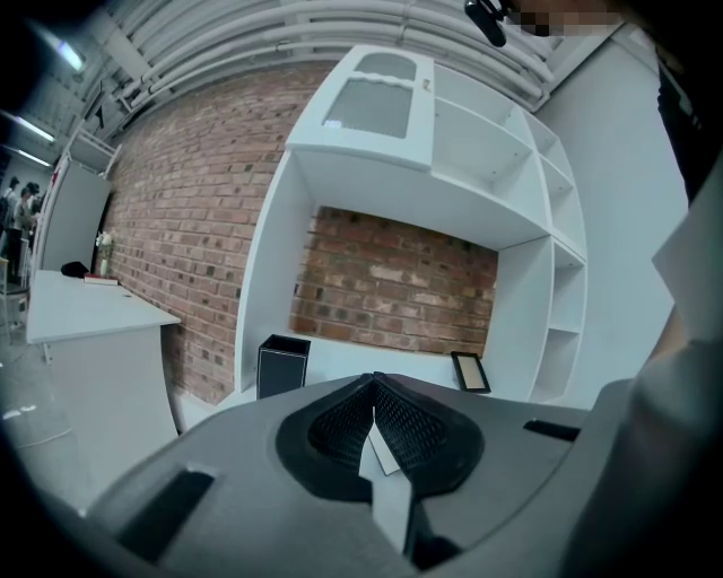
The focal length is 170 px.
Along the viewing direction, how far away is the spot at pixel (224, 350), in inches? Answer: About 21.3 inches from the camera.
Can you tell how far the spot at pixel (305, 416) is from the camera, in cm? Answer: The depth is 5.7 centimeters.
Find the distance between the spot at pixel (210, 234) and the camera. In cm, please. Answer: That's 54.5 centimeters.
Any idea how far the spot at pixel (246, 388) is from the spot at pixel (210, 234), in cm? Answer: About 64.5 centimeters, straight-line.
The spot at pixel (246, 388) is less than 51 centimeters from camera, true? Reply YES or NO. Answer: YES
